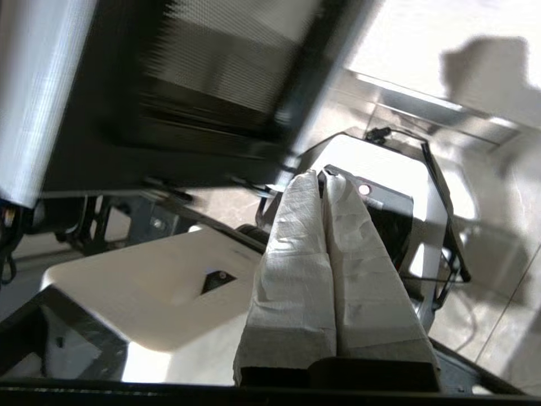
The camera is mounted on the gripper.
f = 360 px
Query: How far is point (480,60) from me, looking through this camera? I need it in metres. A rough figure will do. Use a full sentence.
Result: The distance from the camera to point (480,60) is 0.32 m.
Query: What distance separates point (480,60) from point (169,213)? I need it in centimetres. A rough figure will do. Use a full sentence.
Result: The distance from point (480,60) to point (169,213) is 42 cm.
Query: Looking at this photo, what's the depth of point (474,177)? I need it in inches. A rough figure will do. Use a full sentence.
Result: Looking through the camera, point (474,177) is about 40 in away.
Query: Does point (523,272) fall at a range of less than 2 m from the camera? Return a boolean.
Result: True
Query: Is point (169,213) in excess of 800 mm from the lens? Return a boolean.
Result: False
